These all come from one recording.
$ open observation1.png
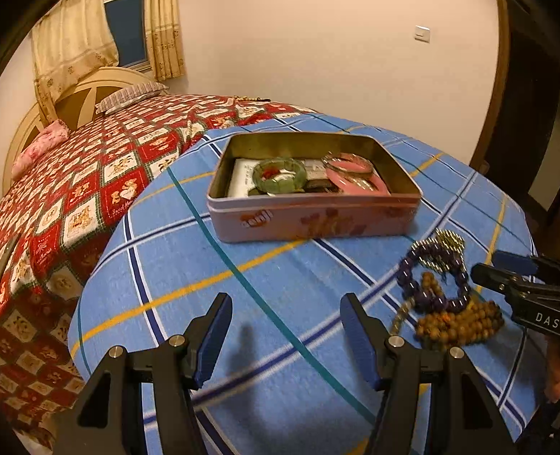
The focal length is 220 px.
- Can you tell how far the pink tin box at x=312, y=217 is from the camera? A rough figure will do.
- 18 cm
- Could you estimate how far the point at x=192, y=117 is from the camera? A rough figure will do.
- 49 cm
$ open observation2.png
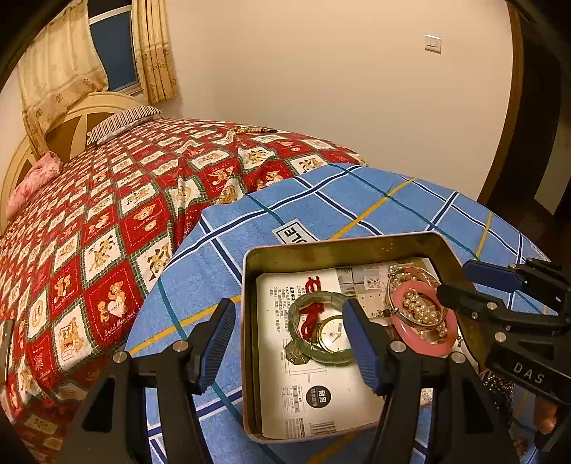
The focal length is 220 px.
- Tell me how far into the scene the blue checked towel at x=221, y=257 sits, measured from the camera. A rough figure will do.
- 22 cm
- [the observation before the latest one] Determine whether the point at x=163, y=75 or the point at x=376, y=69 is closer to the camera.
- the point at x=376, y=69
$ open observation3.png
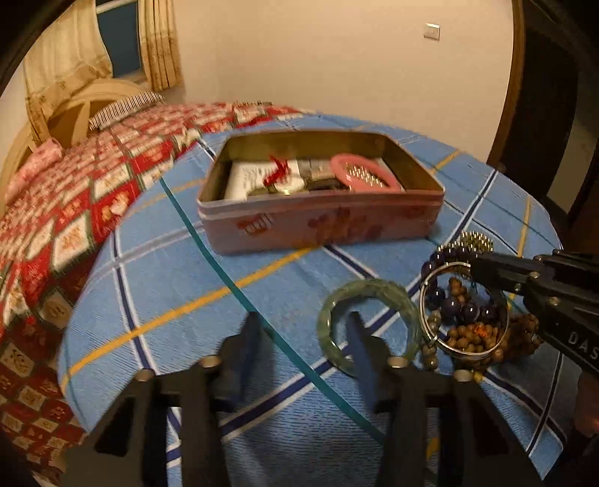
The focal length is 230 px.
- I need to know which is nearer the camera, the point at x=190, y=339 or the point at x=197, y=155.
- the point at x=190, y=339
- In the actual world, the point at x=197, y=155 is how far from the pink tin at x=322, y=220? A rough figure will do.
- 23 cm
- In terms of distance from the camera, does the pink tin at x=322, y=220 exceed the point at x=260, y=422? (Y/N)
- Y
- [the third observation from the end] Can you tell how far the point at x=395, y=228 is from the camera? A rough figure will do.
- 20 cm
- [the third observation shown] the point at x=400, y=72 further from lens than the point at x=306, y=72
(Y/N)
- N
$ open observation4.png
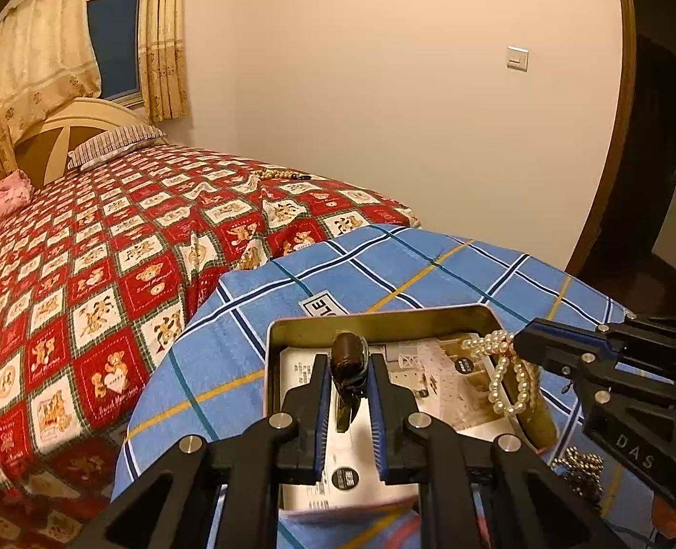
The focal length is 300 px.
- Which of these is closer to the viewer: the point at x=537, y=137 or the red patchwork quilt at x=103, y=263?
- the red patchwork quilt at x=103, y=263
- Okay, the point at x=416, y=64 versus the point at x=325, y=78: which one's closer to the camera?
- the point at x=416, y=64
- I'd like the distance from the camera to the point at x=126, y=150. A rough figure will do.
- 123 cm
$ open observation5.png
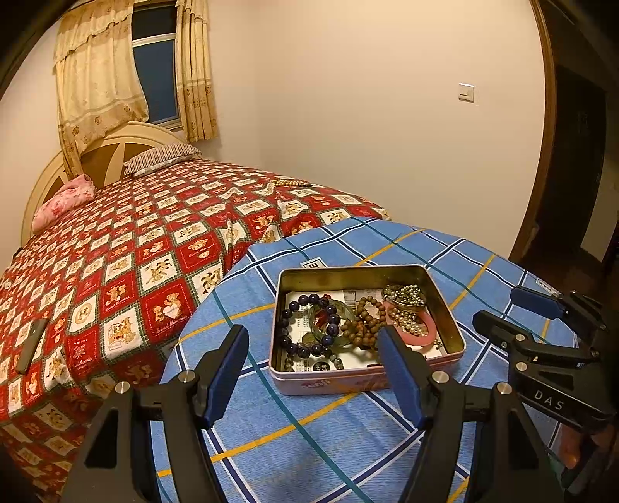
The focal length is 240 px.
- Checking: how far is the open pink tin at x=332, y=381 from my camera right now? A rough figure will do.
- 20 cm
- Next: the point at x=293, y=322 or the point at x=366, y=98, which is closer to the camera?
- the point at x=293, y=322
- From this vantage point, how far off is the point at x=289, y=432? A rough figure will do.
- 18 cm
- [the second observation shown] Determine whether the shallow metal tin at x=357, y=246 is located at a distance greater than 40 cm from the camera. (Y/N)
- N
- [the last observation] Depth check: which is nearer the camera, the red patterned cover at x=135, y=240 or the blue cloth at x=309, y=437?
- the blue cloth
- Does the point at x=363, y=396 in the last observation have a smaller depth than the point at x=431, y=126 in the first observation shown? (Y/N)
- Y
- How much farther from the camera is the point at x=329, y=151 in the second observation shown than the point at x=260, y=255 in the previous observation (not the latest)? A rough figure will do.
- 8 cm
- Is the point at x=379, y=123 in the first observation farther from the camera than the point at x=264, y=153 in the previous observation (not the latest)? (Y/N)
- N
